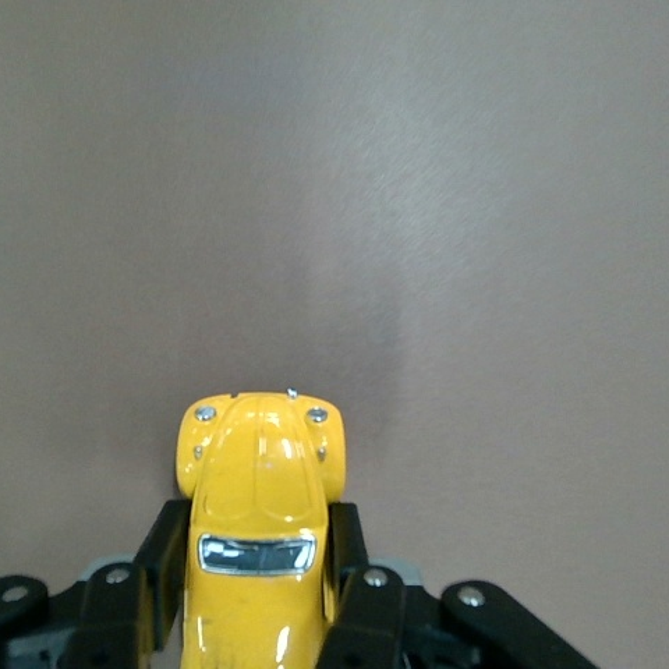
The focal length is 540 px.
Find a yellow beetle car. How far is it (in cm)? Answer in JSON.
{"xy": [259, 470], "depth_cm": 13.9}
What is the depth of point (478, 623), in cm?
10.0
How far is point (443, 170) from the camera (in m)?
0.178
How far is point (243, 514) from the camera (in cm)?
13.5
